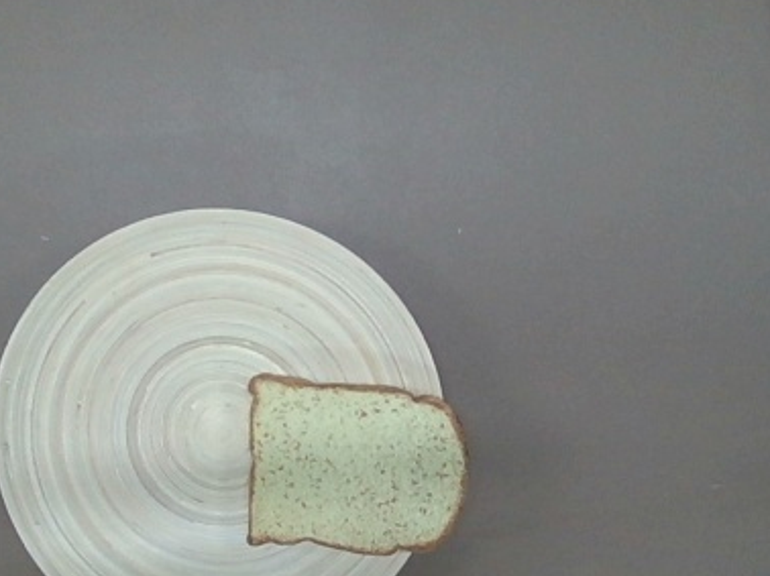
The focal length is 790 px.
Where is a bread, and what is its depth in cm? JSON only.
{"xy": [353, 467], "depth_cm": 51.2}
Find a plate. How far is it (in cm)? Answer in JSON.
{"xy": [127, 440], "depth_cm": 54.5}
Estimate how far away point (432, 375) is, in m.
0.508
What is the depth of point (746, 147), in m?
0.519
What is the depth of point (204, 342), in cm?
53.5
